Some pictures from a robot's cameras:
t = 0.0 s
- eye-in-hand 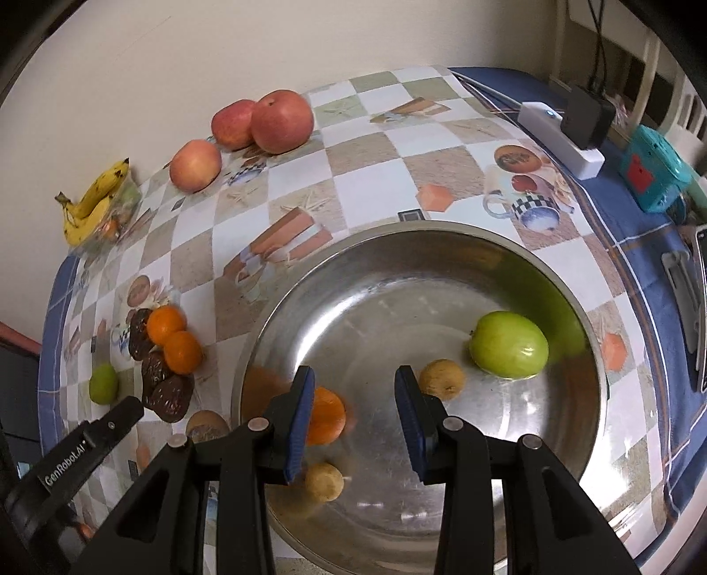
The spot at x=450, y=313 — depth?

I'd estimate 6.8 inches.

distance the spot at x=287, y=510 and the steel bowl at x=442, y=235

It comes to 7.9 inches.

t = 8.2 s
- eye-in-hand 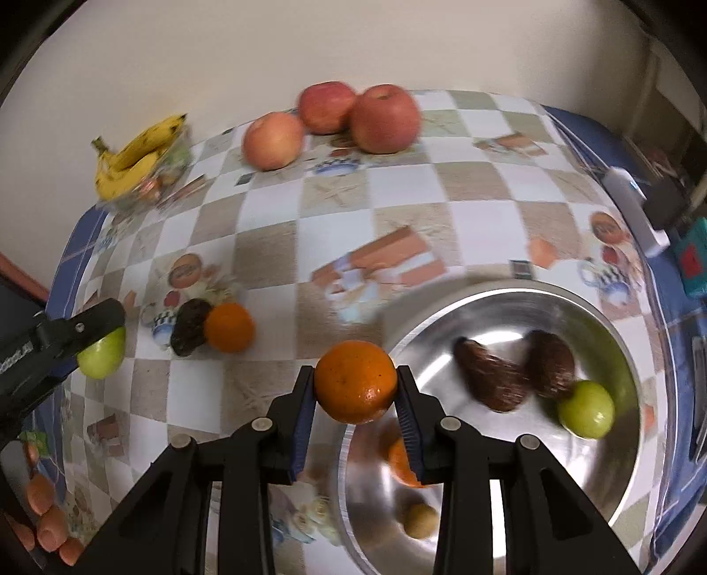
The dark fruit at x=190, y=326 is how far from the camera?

7.5 inches from the camera.

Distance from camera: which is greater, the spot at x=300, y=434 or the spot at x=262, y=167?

The spot at x=262, y=167 is farther.

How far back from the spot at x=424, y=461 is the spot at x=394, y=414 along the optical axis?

Estimated 3.8 inches.

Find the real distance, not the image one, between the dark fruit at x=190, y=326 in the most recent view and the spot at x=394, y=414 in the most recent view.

6.6 inches

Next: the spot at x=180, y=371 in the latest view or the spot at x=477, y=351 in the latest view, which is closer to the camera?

Looks like the spot at x=477, y=351 in the latest view.

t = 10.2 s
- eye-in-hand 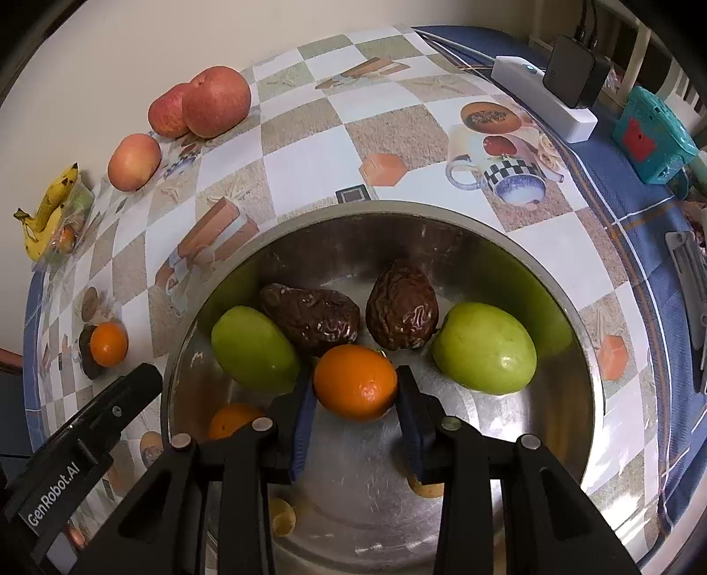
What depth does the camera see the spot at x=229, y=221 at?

It's roughly 6.8 inches from the lens.

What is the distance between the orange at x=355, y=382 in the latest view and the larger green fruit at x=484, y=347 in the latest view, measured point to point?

It comes to 2.1 inches.

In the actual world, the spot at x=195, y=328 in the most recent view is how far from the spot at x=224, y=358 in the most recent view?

Around 1.1 inches.

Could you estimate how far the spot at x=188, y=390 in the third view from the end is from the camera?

Estimated at 7.2 inches.

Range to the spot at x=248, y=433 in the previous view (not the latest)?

That's 2.8 inches.

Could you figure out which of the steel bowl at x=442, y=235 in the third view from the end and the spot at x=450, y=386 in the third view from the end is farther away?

The steel bowl at x=442, y=235 in the third view from the end sits farther back.

